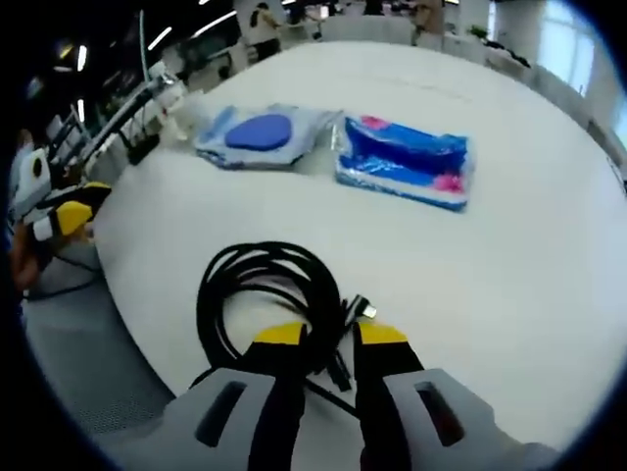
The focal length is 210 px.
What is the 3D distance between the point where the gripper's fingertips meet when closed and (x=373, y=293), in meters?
0.025

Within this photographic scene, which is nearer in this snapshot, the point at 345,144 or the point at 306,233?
the point at 306,233

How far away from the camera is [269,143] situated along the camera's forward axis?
0.220 metres

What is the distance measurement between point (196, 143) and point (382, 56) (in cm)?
57.7

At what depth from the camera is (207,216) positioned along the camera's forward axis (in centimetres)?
19.0

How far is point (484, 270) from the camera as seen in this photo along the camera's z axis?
0.123 meters

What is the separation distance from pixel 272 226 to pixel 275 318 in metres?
0.076

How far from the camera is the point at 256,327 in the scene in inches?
5.08

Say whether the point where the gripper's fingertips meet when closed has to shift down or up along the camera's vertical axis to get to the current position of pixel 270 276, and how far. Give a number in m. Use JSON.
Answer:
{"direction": "up", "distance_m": 0.021}

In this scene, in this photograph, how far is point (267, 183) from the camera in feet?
0.652

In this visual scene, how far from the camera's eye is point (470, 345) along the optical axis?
9.8 centimetres

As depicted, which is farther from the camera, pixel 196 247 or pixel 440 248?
pixel 196 247

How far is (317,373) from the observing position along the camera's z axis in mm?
107

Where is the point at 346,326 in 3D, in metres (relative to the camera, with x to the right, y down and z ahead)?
(0.014, 0.059, 0.118)

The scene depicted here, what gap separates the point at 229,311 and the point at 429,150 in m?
0.217

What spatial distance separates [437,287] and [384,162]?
11.8 centimetres

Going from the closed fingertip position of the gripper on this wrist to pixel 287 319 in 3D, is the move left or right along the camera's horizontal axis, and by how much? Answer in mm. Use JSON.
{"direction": "left", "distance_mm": 36}

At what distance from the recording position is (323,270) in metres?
0.137

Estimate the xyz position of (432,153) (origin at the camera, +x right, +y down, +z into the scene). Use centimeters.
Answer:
(9.9, -7.0, 16.3)

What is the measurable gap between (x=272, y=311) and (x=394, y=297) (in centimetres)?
8.3

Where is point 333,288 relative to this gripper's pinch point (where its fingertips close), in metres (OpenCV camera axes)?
(-0.005, -0.018, 0.001)

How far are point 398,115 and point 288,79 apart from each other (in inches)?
11.73

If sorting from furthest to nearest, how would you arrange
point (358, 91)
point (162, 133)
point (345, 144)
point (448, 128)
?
point (162, 133), point (358, 91), point (448, 128), point (345, 144)

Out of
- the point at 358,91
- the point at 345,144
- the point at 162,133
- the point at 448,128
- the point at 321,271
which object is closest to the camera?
the point at 321,271

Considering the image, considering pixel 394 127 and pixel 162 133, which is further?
pixel 162 133

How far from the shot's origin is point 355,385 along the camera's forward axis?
0.101 meters

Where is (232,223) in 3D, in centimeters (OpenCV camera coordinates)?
(-8.5, -0.6, 18.0)
